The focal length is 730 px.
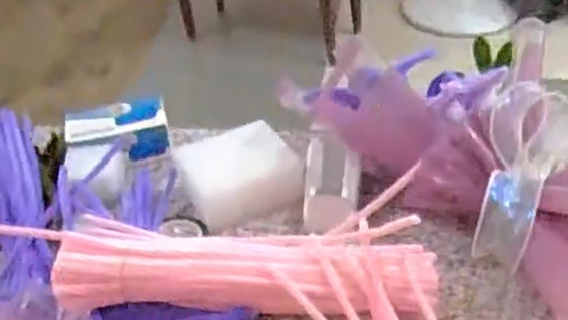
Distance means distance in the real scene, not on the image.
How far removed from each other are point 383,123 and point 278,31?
78.21 inches

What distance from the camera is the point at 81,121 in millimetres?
790

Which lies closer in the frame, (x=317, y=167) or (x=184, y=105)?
(x=317, y=167)

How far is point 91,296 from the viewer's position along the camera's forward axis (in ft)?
1.838

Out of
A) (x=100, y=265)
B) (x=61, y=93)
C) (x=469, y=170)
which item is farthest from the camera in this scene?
(x=61, y=93)

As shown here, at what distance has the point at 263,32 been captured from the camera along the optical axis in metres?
2.590

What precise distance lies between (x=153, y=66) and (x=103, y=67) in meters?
0.164

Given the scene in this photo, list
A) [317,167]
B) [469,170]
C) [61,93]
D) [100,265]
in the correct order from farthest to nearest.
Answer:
[61,93]
[317,167]
[469,170]
[100,265]

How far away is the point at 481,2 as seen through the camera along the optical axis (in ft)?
7.938

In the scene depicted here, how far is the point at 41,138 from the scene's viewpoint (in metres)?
0.802

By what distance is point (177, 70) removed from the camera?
2503 mm

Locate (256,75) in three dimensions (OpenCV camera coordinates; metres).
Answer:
(-0.097, -0.302, 2.628)

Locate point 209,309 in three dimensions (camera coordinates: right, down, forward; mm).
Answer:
(-59, 119, 584)

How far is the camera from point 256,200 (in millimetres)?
686

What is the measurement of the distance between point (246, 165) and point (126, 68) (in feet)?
6.041

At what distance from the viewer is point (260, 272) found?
0.579 m

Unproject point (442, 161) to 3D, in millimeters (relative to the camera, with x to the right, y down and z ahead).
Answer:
(138, 1, 636)

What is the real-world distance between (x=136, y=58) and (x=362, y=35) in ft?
2.470

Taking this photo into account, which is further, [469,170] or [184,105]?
[184,105]

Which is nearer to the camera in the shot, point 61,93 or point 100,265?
point 100,265

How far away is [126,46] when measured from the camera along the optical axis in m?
2.425

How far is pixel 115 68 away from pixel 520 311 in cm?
203.0

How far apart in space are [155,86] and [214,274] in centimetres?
194.5
